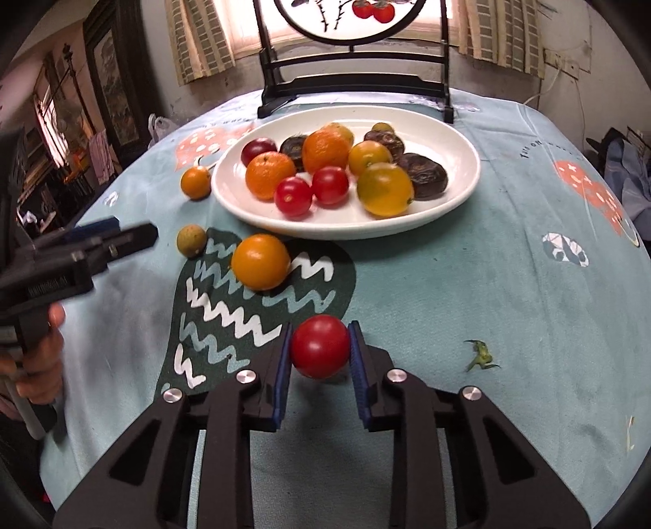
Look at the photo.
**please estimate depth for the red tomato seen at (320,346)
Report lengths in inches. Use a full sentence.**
Relative to the camera, the red tomato seen at (320,346) sits at a depth of 4.0 inches.

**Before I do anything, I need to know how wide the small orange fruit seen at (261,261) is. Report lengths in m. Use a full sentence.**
The width of the small orange fruit seen at (261,261) is 0.036 metres.

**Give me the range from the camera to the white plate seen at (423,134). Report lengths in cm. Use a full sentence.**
Seen from the camera, the white plate seen at (423,134) lies at a depth of 24.7 centimetres.

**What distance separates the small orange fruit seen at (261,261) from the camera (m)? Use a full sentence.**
The distance from the camera to the small orange fruit seen at (261,261) is 0.144 metres.

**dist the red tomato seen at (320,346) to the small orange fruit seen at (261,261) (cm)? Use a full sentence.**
A string stretched from the red tomato seen at (320,346) to the small orange fruit seen at (261,261) would measure 6.6 centimetres.

